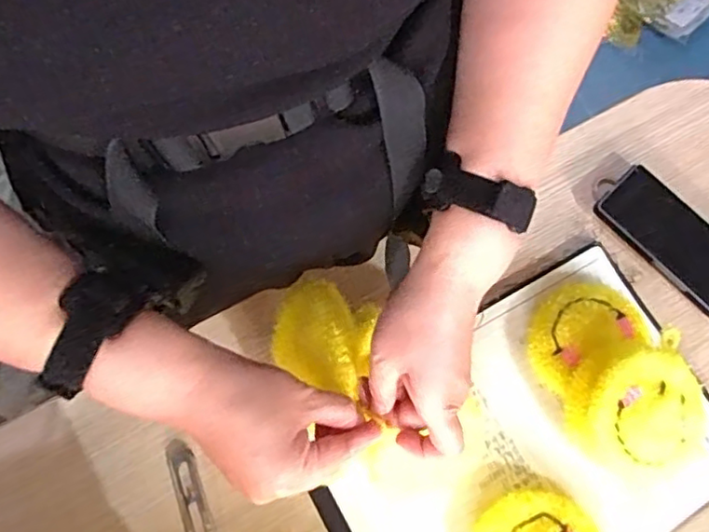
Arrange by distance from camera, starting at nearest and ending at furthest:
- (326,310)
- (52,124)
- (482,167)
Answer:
(52,124) → (482,167) → (326,310)

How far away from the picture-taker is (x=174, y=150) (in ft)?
1.09

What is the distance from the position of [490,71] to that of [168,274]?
0.23 meters

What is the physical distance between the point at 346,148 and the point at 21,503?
460 millimetres

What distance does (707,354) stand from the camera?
0.58 metres

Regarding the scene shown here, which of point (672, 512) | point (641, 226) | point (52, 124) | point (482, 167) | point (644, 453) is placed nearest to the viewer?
point (52, 124)

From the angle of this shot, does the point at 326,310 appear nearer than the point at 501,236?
No

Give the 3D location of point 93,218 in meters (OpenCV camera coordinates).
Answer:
(-0.150, -0.028, 0.378)

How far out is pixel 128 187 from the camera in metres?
0.34

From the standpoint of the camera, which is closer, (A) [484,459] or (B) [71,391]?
(B) [71,391]

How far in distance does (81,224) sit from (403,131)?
0.645ft

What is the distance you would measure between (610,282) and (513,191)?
0.30 m

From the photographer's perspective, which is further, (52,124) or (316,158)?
(316,158)

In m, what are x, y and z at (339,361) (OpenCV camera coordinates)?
(-0.008, 0.063, 0.424)

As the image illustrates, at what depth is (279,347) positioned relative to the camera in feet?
1.60

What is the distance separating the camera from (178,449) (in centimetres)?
59.1

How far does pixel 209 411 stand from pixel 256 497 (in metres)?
0.06

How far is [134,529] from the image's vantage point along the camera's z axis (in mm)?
576

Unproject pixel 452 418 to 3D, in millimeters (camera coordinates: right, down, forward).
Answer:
(62, 95, 386)

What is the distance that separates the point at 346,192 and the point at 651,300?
0.38m

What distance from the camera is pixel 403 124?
1.187 ft

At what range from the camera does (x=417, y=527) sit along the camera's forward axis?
553mm

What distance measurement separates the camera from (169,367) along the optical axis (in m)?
0.35
